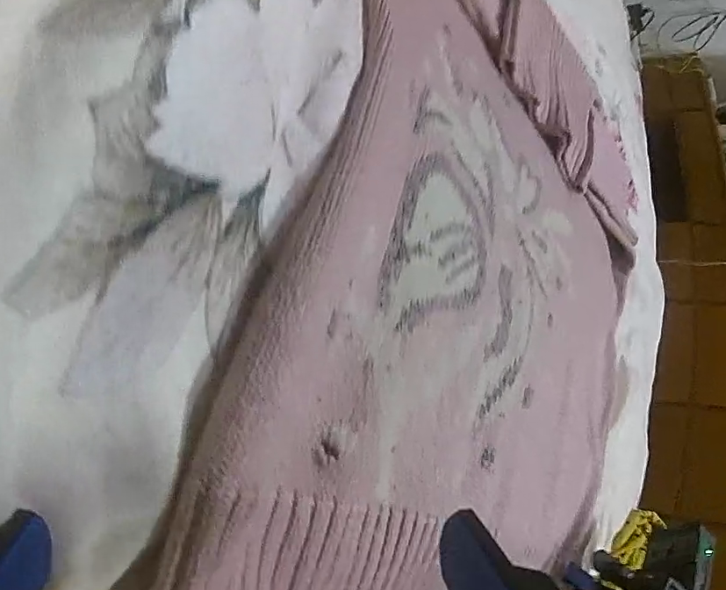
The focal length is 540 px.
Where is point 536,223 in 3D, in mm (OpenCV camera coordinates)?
(103, -44, 303)

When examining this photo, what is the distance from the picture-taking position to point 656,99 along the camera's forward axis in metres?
2.046

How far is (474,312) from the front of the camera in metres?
0.224

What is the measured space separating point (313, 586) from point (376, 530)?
3.1 cm

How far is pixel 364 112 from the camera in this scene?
0.171 meters

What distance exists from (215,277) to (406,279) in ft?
0.236

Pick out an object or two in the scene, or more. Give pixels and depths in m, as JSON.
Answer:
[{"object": "pink knit sweater", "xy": [384, 346], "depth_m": 0.171}]

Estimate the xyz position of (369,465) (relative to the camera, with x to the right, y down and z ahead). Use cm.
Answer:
(0.3, 5.2, 16.1)

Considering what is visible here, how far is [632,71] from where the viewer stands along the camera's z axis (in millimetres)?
954

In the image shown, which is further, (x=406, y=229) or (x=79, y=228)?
(x=406, y=229)

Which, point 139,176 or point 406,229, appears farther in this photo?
point 406,229

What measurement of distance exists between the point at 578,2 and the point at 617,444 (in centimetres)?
53.6

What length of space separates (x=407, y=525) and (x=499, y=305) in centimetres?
11.0

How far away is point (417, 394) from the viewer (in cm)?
18.7

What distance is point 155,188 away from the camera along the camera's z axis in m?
0.117

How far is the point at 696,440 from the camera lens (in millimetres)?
1506

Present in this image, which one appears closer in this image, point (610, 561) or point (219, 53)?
point (219, 53)

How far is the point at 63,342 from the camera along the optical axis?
0.329 ft
